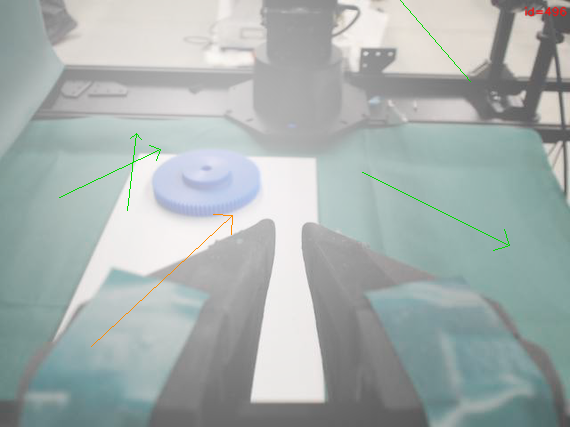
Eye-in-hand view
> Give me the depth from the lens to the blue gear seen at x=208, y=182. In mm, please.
615
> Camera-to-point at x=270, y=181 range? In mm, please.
676
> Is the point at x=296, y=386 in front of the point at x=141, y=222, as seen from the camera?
yes
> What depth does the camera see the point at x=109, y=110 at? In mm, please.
784
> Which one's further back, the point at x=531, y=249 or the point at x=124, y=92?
point at x=124, y=92
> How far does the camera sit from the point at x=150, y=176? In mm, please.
671
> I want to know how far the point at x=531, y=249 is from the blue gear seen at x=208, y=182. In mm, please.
339
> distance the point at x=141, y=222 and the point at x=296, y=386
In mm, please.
257
